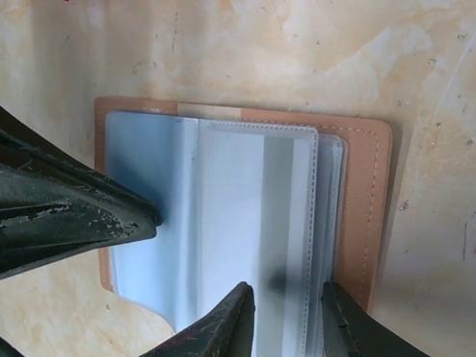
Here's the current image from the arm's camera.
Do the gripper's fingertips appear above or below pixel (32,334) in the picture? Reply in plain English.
In the picture, the gripper's fingertips are above pixel (32,334).

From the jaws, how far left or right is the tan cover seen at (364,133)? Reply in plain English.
2.5 centimetres right, approximately.

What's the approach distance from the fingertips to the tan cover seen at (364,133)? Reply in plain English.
I'd say 3.3 centimetres.

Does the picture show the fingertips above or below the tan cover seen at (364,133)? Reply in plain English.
In the picture, the fingertips are below the tan cover seen at (364,133).

